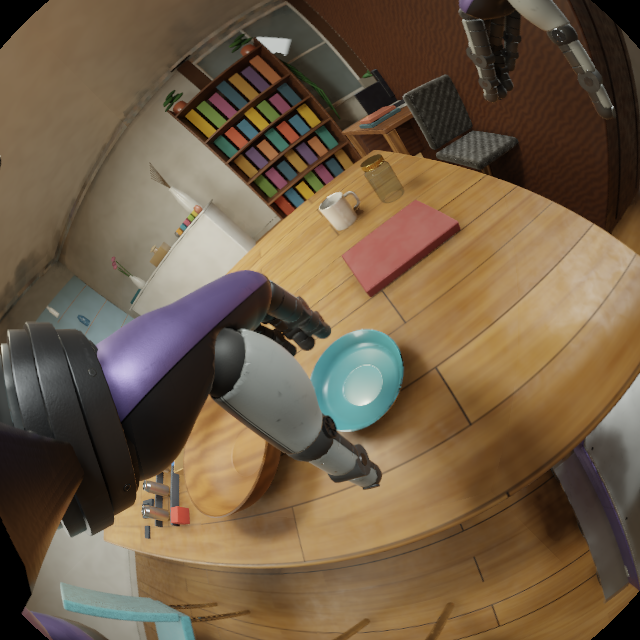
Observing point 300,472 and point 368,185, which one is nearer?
point 300,472

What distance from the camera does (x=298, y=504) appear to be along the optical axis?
0.364 metres

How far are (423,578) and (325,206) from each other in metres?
1.460

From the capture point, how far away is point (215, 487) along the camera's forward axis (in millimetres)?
459

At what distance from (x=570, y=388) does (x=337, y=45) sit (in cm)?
449.6

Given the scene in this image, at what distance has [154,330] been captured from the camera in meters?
0.091

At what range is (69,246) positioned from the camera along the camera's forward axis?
2.945 meters

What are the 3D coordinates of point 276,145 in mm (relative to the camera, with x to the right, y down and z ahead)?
(-565, -2266, 2708)

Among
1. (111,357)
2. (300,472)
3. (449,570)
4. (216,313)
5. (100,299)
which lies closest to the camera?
(111,357)

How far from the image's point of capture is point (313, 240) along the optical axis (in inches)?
34.06

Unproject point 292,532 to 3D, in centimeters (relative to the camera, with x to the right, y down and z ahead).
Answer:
(-4.8, 37.5, 33.3)

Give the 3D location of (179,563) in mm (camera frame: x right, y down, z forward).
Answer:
(-1226, 2125, 1210)

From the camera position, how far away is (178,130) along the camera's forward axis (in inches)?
100.95

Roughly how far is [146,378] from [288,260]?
0.861m

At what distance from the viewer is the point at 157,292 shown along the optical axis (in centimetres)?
331.2

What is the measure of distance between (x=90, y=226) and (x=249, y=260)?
169.62 inches

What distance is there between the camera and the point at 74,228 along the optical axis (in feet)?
9.210

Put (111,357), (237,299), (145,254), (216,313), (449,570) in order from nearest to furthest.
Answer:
(111,357)
(216,313)
(237,299)
(449,570)
(145,254)

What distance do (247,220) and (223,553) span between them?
13.676ft

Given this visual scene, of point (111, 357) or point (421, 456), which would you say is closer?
point (111, 357)

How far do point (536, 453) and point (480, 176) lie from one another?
0.655m

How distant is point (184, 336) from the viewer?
100mm
